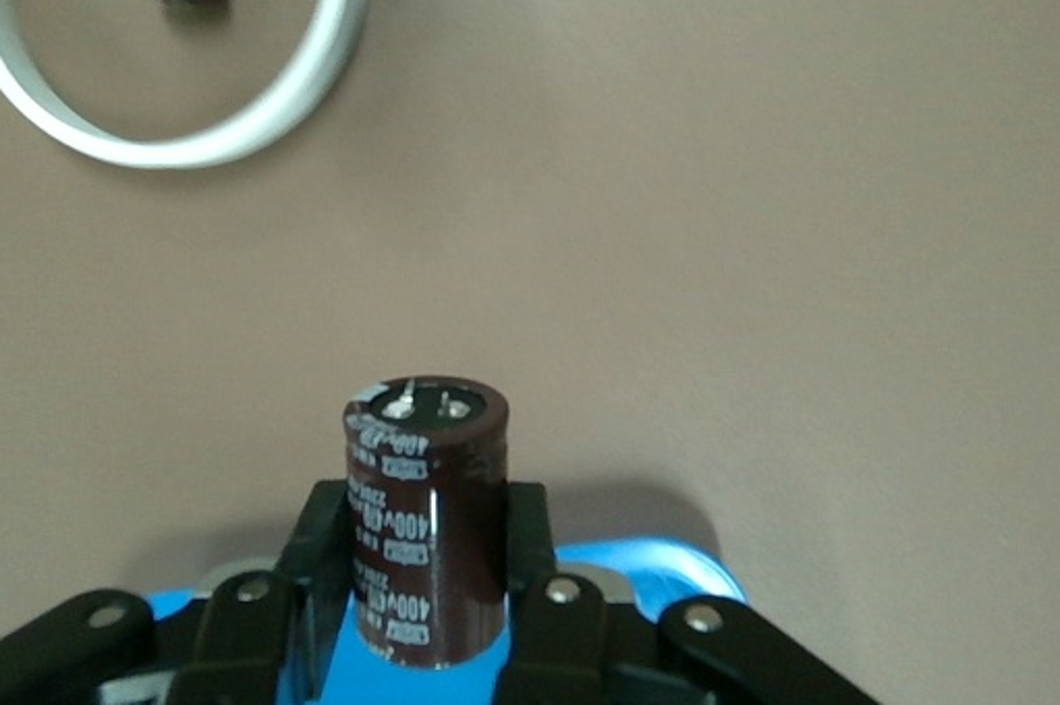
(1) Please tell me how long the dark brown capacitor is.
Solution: 0.051 meters.
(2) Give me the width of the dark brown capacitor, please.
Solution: 0.027 meters.
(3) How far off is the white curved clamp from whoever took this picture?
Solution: 0.316 meters.
